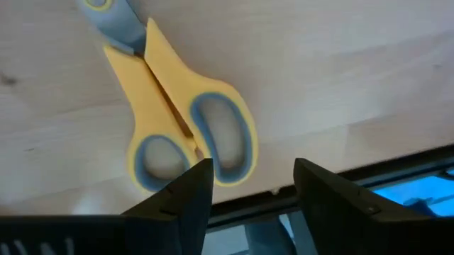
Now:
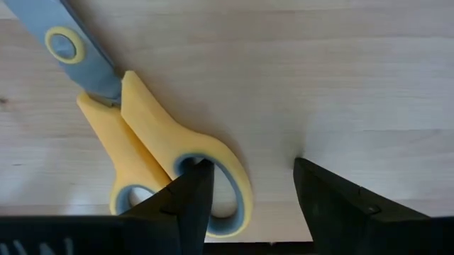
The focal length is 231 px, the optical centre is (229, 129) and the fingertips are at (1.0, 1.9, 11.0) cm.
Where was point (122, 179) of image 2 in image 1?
[141, 130]
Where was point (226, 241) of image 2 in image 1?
[232, 196]
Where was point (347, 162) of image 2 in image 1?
[331, 88]
